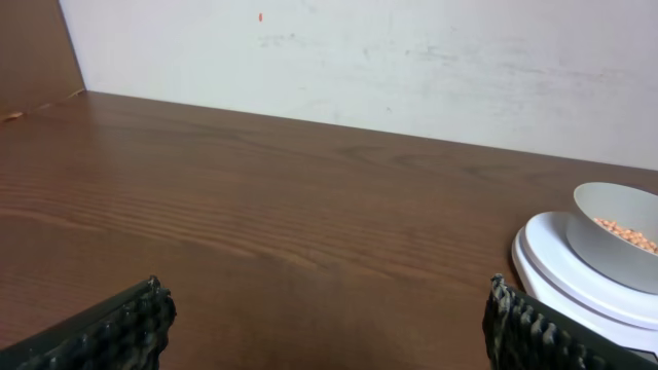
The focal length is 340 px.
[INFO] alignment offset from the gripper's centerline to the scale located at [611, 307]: right: 23 cm / down: 14 cm
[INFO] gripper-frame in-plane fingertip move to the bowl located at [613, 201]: right: 29 cm / down: 9 cm
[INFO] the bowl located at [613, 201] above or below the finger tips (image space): above
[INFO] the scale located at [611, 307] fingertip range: 30 cm
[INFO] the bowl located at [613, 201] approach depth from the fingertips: 23 cm
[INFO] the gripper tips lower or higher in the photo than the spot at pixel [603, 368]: higher
